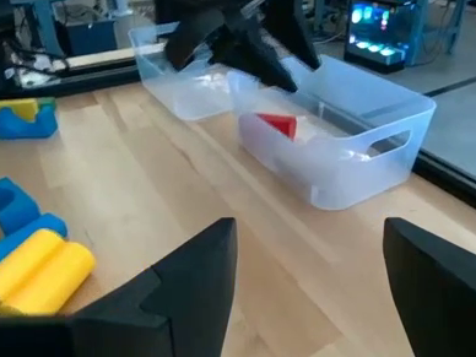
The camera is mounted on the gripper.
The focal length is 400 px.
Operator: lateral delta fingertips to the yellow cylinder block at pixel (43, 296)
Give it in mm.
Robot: 161 left
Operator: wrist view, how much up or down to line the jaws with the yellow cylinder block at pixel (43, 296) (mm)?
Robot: 111 down
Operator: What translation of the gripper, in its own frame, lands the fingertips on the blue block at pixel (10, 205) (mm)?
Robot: 232 left / 87 down / 209 forward
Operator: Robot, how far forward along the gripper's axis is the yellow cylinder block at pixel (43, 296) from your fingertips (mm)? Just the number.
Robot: 120
